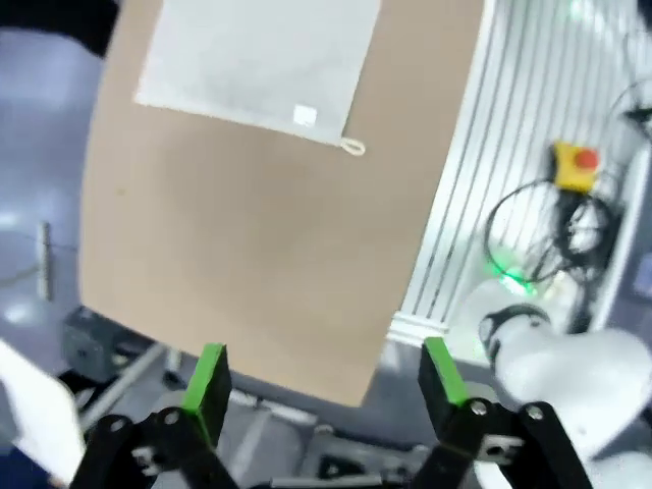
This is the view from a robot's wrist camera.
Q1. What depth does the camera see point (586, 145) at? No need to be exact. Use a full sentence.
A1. The camera depth at point (586, 145) is 56 cm.

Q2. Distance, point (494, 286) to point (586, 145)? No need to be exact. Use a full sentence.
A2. The distance separating point (494, 286) and point (586, 145) is roughly 34 cm.

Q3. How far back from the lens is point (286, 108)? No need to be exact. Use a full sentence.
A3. Along the camera's viewing axis, point (286, 108) is 50 cm out.

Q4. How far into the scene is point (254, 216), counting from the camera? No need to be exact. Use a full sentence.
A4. The camera sees point (254, 216) at a depth of 55 cm.

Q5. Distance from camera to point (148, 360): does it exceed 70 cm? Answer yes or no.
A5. yes

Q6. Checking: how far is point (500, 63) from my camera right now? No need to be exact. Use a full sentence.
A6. The depth of point (500, 63) is 56 cm.

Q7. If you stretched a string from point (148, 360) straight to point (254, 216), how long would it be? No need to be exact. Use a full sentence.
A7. A straight line from point (148, 360) to point (254, 216) would be 117 cm long.

